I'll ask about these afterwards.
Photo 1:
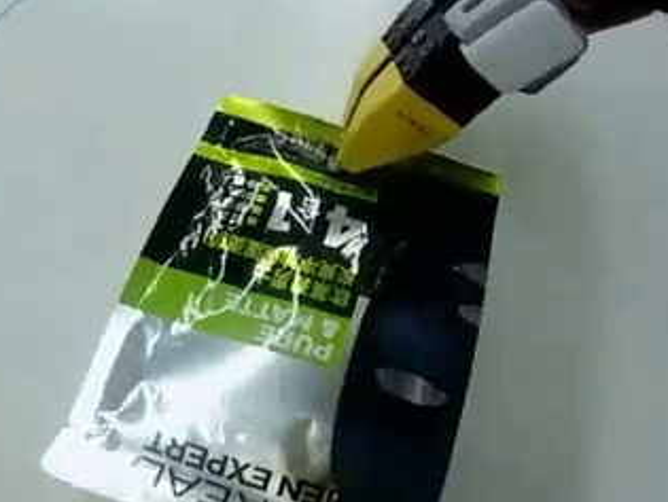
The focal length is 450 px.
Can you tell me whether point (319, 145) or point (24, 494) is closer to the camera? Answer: Point (24, 494)
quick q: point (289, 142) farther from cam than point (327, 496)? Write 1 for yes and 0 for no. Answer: 1
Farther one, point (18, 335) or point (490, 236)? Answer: Point (490, 236)
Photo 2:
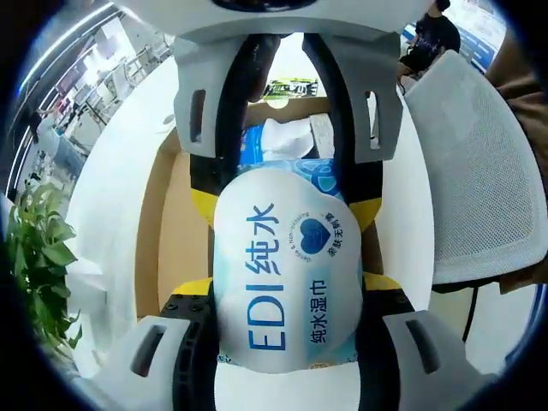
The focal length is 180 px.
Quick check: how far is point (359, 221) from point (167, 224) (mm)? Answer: 260 mm
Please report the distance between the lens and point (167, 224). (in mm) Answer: 235 mm
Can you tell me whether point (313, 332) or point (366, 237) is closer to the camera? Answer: Point (313, 332)
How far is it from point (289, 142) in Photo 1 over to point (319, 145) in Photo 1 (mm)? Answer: 12 mm
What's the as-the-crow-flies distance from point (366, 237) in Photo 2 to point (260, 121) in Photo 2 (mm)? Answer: 204 mm
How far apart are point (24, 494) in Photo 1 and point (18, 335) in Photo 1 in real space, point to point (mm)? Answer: 57 mm
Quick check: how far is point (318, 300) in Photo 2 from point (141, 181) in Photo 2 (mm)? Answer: 415 mm
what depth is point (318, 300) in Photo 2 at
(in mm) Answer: 72 mm
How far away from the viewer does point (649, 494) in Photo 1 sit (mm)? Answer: 125 mm
